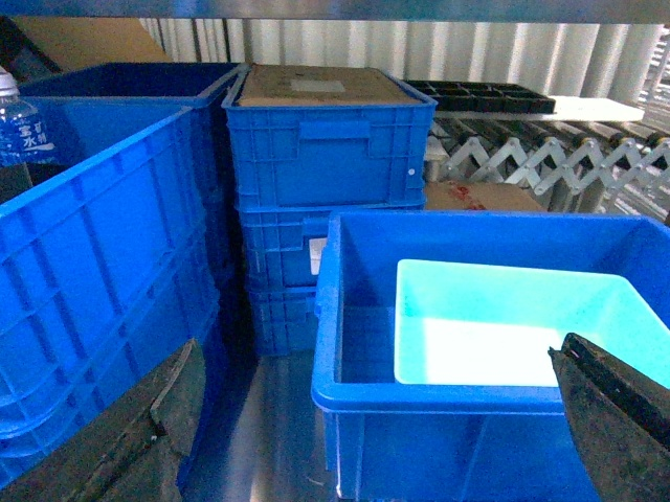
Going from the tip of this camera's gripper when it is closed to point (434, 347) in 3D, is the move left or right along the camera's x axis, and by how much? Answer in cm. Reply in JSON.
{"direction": "right", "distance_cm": 11.9}

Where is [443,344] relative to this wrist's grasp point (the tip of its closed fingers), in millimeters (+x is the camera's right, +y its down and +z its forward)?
(132, 98, 512)

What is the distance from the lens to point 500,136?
118.8 cm

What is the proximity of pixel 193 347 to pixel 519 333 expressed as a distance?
622mm

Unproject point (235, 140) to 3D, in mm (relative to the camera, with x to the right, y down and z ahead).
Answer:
(-162, -177, 623)

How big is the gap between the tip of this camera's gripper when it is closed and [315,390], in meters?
0.25

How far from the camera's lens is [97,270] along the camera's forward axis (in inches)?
15.57

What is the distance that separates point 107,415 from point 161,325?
497 mm

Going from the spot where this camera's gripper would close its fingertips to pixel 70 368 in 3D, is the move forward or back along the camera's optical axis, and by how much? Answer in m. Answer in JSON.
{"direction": "forward", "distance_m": 0.262}

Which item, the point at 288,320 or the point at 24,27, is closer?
the point at 288,320

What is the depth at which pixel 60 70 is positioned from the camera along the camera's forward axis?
3.385 feet

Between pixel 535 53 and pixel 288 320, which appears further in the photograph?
pixel 535 53

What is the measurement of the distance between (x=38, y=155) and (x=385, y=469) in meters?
0.58

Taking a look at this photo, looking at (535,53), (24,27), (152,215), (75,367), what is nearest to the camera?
(75,367)

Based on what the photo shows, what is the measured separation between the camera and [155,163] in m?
0.50

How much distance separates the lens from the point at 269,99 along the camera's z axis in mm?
629

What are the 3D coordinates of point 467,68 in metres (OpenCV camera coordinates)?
(0.470, -0.744, 1.632)

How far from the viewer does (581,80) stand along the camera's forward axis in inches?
65.00

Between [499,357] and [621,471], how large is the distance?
1.799 ft

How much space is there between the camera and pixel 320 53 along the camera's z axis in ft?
5.25

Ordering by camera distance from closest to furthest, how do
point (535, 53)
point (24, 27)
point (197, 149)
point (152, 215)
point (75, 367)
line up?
1. point (75, 367)
2. point (152, 215)
3. point (197, 149)
4. point (24, 27)
5. point (535, 53)

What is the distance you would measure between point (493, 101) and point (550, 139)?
0.662ft

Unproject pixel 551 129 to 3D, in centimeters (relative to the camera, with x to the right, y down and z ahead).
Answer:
(60.6, -39.0, 124.8)

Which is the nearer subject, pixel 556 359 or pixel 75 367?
pixel 556 359

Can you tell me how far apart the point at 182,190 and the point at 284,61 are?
4.036 feet

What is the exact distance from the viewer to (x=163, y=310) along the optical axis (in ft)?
1.76

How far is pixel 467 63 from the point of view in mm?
1625
